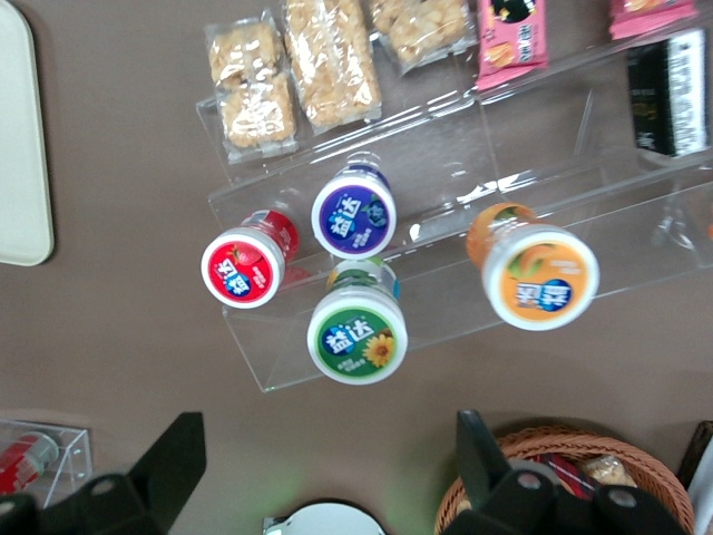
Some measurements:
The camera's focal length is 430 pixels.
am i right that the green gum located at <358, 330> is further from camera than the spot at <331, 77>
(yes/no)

no

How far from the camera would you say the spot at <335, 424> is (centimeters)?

Roughly 53.9 centimeters.

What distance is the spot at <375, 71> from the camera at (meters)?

0.399 meters, roughly.

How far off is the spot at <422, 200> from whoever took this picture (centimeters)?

That's 43.6 centimeters.

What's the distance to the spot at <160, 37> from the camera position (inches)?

The spot at <160, 37> sits about 15.9 inches away.

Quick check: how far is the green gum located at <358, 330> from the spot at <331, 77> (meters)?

Looks like 0.237 meters.

